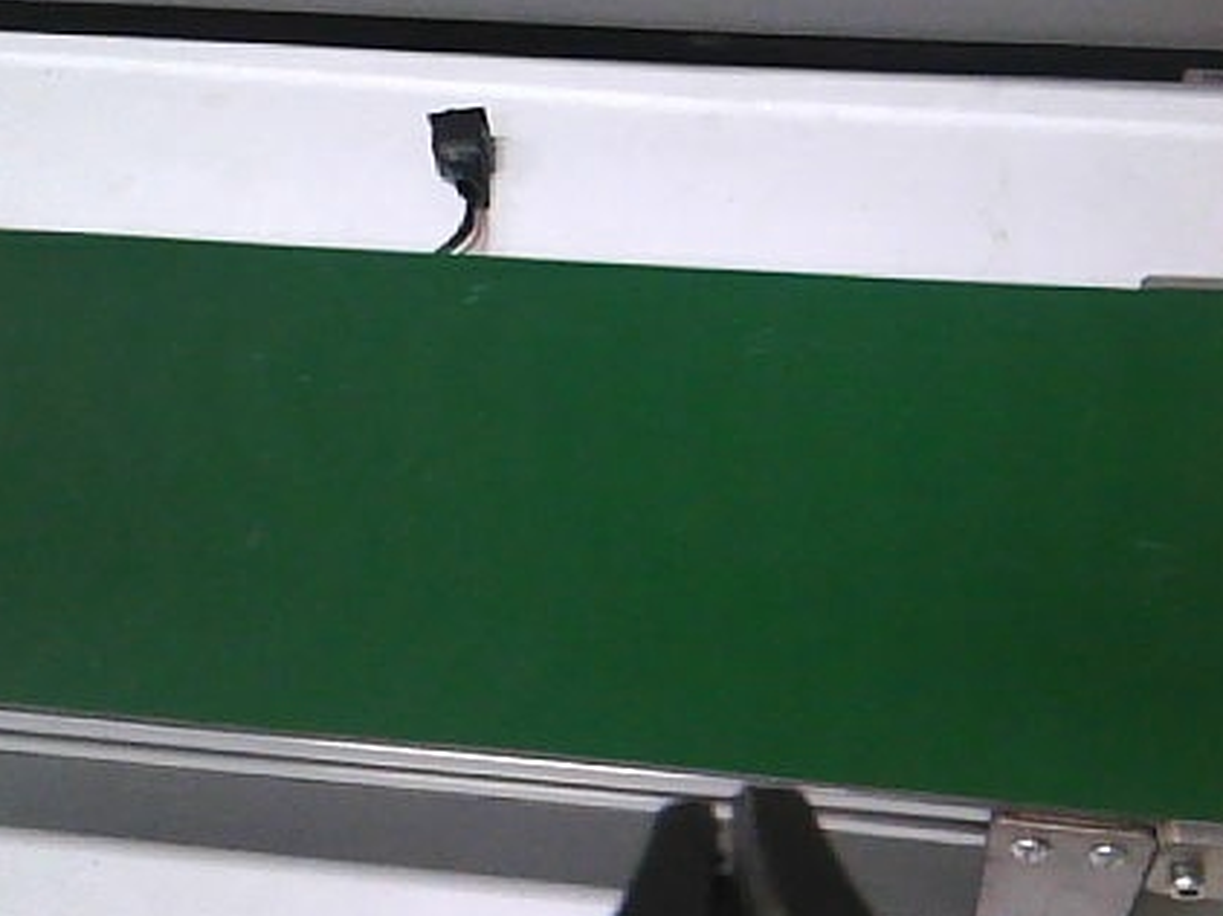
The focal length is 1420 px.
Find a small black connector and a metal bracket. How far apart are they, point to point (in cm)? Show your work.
Small black connector: at (459, 131), depth ≈ 51.3 cm
Metal bracket: at (1065, 876), depth ≈ 30.7 cm
Difference across the image ≈ 27.3 cm
Depth difference = 51.3 - 30.7 = 20.6 cm
Straight-line distance = √(difference across the image² + depth difference²) = √(27.3² + 20.6²) = 34.2 cm
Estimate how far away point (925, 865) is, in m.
0.319
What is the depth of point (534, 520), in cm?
34.3
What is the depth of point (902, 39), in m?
0.540
